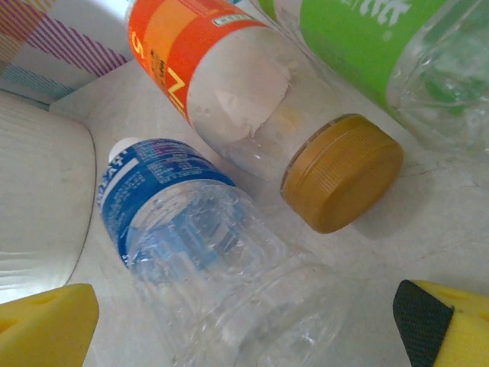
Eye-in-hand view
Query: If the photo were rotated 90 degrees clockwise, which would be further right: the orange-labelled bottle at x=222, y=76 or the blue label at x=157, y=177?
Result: The orange-labelled bottle.
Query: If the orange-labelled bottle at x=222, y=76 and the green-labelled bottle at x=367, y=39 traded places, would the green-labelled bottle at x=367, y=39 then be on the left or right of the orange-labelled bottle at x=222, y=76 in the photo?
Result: Left.
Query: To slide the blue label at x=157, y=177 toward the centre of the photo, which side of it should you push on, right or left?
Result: Left.
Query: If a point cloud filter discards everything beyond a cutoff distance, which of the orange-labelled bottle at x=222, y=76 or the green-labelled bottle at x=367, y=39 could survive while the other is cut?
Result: The green-labelled bottle.
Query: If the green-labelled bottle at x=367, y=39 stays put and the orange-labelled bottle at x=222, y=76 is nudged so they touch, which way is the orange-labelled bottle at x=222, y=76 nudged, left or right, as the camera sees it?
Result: Right.
